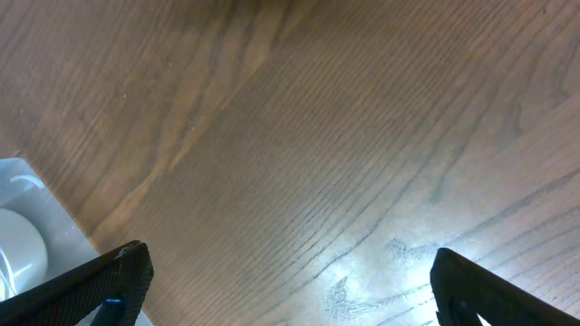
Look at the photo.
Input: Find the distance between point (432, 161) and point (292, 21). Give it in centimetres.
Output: 15.9 cm.
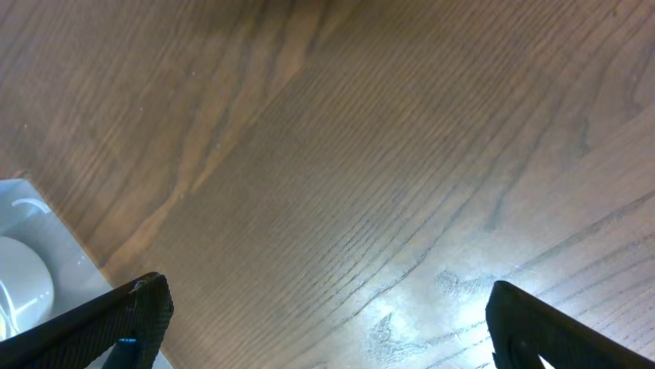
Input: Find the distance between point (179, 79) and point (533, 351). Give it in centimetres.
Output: 27.9 cm.
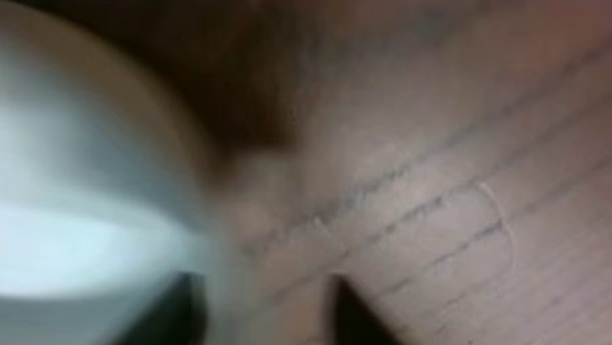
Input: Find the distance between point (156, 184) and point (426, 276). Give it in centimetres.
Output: 7.9 cm.
